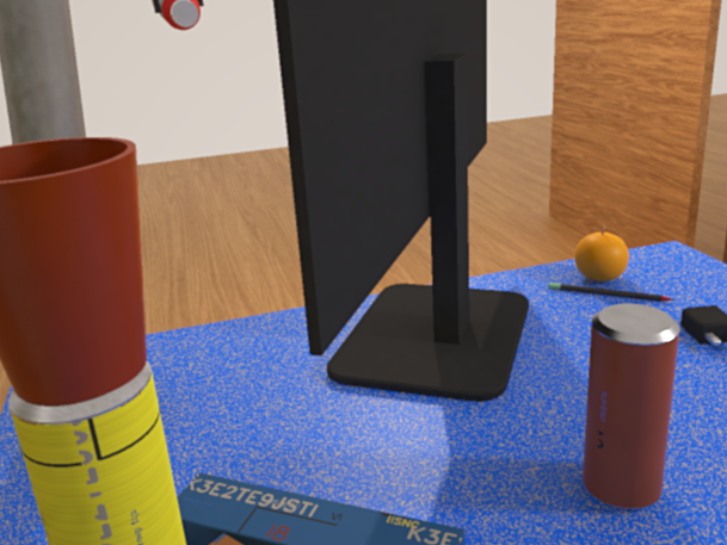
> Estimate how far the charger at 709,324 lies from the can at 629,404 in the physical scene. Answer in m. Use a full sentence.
The distance of the can at 629,404 from the charger at 709,324 is about 0.279 m.
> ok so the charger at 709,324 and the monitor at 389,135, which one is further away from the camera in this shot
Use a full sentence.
Of the two, the charger at 709,324 and the monitor at 389,135, the farther is the charger.
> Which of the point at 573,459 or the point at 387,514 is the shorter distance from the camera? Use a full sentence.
Looking at the point at 573,459 and the point at 387,514, the camera sits closer to the point at 387,514.
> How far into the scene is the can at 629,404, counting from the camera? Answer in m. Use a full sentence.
The camera is separated from the can at 629,404 by 0.448 m.
